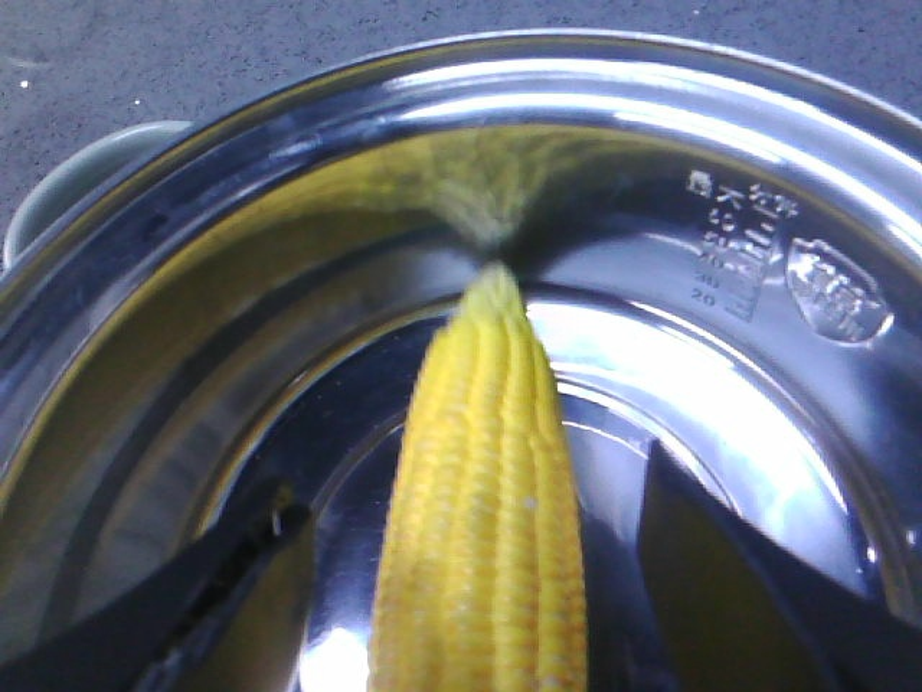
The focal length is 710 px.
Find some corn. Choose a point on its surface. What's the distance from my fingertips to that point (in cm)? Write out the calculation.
Where the fingertips would meet: pixel (475, 524), depth ≈ 11.7 cm
Corn: pixel (479, 597), depth ≈ 12.6 cm
Ahead = object depth - fingertip depth = 12.6 - 11.7 = 0.9 cm
Right of the fingertips ≈ 0.1 cm
Down from the fingertips ≈ 1.6 cm
Distance = sqrt(ahead^2 + right^2 + down^2) = sqrt(0.9^2 + 0.1^2 + 1.6^2) = 1.8 cm
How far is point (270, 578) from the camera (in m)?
0.097
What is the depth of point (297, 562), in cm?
11.0
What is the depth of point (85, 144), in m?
0.386
